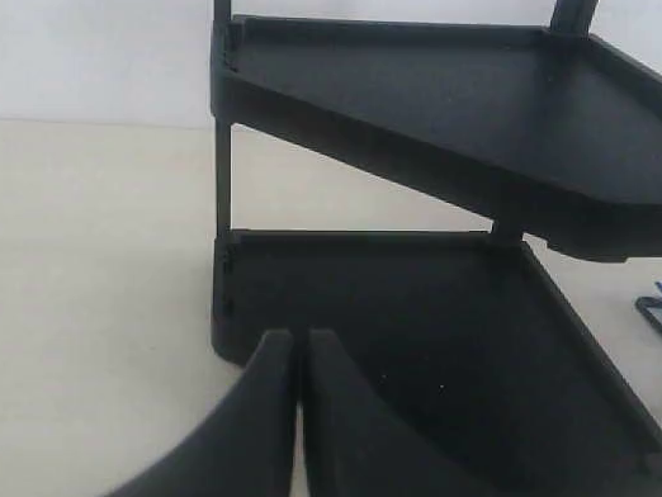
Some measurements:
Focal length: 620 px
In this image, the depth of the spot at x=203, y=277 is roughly 0.455 m.
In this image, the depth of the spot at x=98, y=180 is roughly 0.559 m.
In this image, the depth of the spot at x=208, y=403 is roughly 0.365 m.
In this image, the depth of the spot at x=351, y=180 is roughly 0.604 m.
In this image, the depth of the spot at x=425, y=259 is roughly 0.490 m.
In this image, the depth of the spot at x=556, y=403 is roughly 0.375 m.
